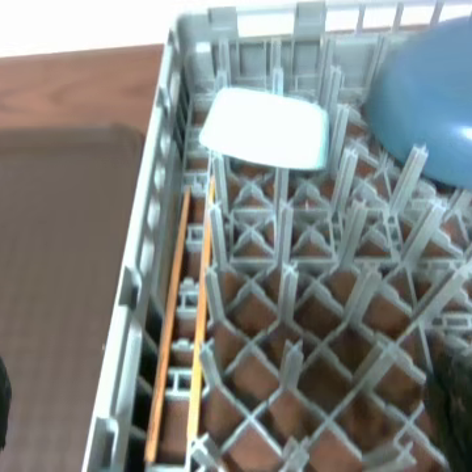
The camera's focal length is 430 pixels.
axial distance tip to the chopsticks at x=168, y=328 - 211 millimeters
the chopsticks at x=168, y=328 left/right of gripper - left
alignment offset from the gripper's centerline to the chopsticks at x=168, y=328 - 36 millimeters left / 142 millimeters down
